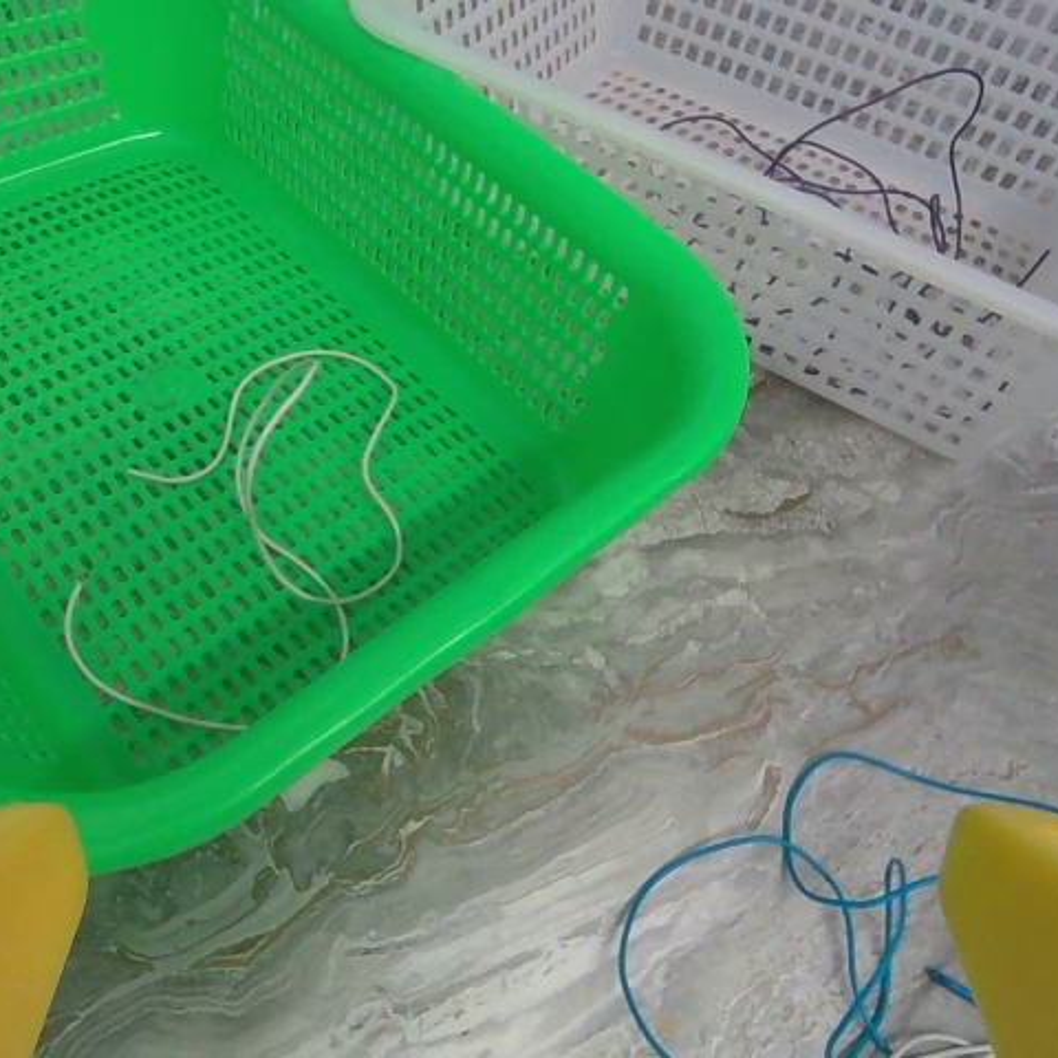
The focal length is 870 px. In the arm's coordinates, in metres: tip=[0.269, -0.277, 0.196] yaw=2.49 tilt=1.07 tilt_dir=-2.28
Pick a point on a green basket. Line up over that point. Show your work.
Green basket: at (69, 210)
Going straight down, the gripper lands at: (443, 1032)
Offset right in the image ≈ -0.186 m
Offset up in the image ≈ 0.322 m
Image right, in the arm's axes = (cos(yaw), sin(yaw)) = (cos(2.49), sin(2.49)) = (-0.795, 0.606)
Image up, in the arm's axes = (-sin(yaw), cos(yaw)) = (-0.606, -0.795)
Move = offset right × image right + offset up × image up = -0.186 × (-0.795, 0.606) + 0.322 × (-0.606, -0.795) = (-0.047, -0.369) m
Goal = tip + move = (0.269, -0.277) + (-0.047, -0.369) = (0.222, -0.646) m
Distance to move = √((-0.047)² + (-0.369)²) = 0.372 m
Already lined up (within 0.02 m)? 0.372 ≥ 0.02, so no
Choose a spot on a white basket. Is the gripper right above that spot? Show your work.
White basket: at (920, 340)
Going straight down, the gripper lands at: (443, 1032)
Offset right in the image ≈ 0.161 m
Offset up in the image ≈ 0.215 m
Image right, in the arm's axes = (cos(yaw), sin(yaw)) = (cos(2.49), sin(2.49)) = (-0.795, 0.606)
Image up, in the arm's axes = (-sin(yaw), cos(yaw)) = (-0.606, -0.795)
Move = offset right × image right + offset up × image up = 0.161 × (-0.795, 0.606) + 0.215 × (-0.606, -0.795) = (-0.258, -0.073) m
Goal = tip + move = (0.269, -0.277) + (-0.258, -0.073) = (0.011, -0.350) m
Distance to move = √((-0.258)² + (-0.073)²) = 0.268 m
Lined up (within 0.02 m)? 0.268 ≥ 0.02, so no
